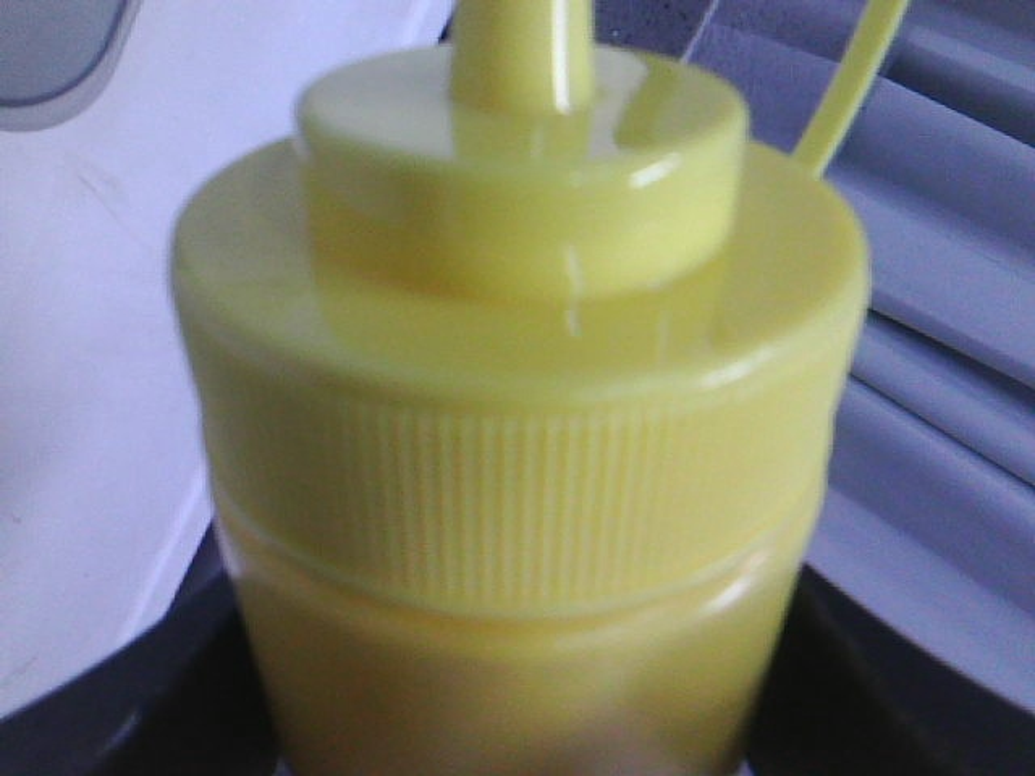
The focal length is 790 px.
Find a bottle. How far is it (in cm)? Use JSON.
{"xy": [519, 322], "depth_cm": 5.7}
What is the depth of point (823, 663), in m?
0.079
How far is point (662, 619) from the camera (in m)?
0.067
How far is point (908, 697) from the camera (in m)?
0.069
